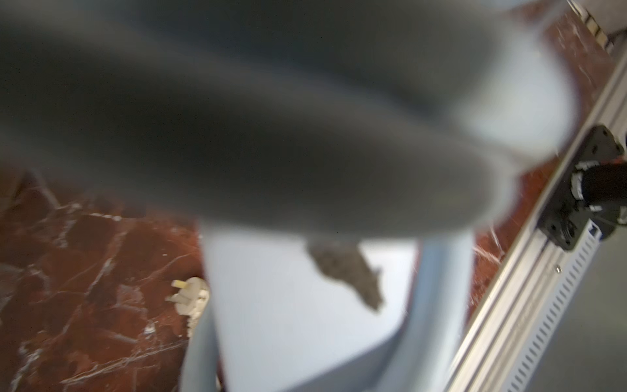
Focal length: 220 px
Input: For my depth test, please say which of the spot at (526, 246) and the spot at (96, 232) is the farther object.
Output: spot at (526, 246)
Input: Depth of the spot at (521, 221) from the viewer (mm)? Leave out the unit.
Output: 340
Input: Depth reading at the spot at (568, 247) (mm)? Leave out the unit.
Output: 343
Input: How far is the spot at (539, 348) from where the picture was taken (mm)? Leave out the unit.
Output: 338
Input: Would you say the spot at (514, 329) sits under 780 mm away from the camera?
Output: yes
